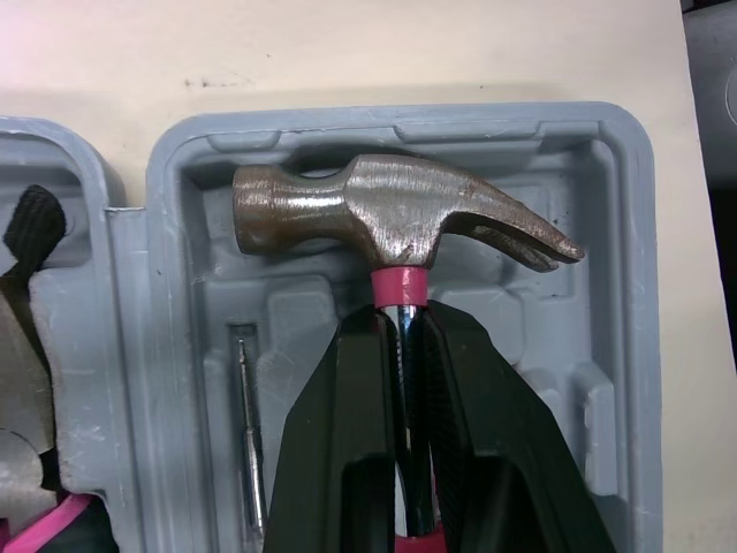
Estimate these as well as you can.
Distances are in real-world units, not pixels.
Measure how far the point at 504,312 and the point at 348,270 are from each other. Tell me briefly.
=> Looks like 1.7 inches.
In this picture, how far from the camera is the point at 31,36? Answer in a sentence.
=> The depth is 4.9 inches.
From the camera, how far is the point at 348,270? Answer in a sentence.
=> I'd say 4.7 inches.
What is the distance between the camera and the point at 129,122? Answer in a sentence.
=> It's roughly 5.0 inches from the lens.
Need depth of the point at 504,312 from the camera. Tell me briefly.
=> Around 4.8 inches.
